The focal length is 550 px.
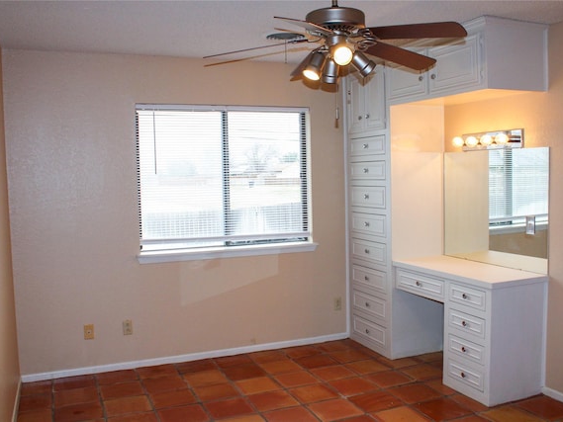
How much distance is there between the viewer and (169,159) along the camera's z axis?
4419 millimetres

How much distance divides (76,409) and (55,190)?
1.57 meters

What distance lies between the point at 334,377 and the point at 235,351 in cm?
94

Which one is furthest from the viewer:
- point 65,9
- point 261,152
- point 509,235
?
point 261,152

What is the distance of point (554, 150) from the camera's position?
349 cm

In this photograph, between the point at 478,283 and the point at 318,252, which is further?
the point at 318,252

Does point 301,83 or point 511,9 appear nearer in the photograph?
point 511,9

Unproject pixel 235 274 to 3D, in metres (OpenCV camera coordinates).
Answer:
(-0.38, 0.53, 4.59)

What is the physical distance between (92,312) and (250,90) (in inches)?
85.6

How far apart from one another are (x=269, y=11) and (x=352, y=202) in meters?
2.11

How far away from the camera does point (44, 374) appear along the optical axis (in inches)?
162

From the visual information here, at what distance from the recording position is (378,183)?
4.44m

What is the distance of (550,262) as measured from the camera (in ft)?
11.7

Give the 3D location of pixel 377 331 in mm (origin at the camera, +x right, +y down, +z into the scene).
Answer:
(798, 1004, 4570)

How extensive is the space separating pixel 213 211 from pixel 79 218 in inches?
41.1

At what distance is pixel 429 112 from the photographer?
4362mm

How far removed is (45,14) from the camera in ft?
10.4

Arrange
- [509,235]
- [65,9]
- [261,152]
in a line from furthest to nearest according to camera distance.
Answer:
[261,152]
[509,235]
[65,9]

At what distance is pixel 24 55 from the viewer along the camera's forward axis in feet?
12.9

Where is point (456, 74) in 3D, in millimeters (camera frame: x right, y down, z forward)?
(1144, -892, 3587)

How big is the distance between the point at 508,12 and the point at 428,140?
1293 mm

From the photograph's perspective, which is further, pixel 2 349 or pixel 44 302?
pixel 44 302

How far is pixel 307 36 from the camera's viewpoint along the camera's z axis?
231cm
